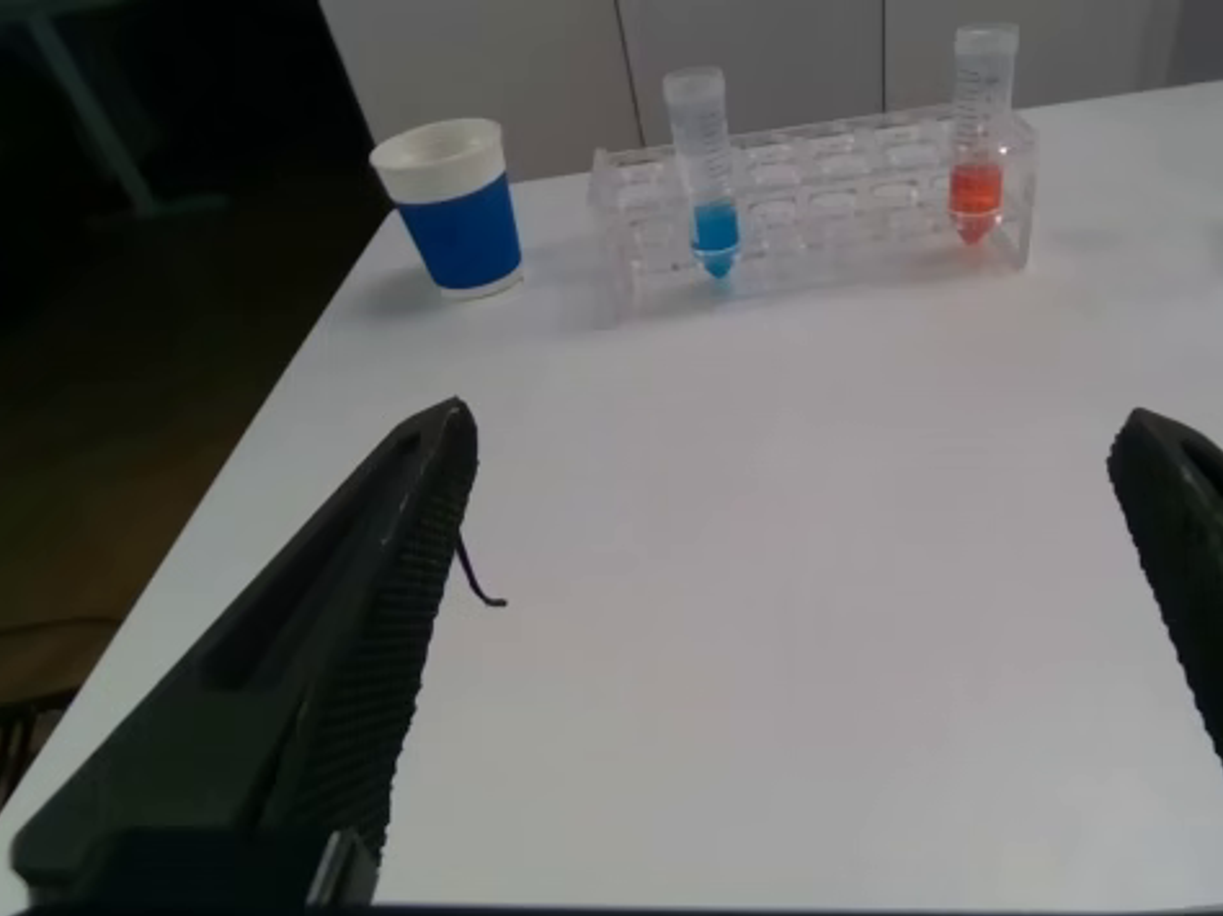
Tell me if the blue-and-white paper cup would slide into a 4 cm opening without touching the sides. Write 1 for yes and 0 for no.
Answer:
0
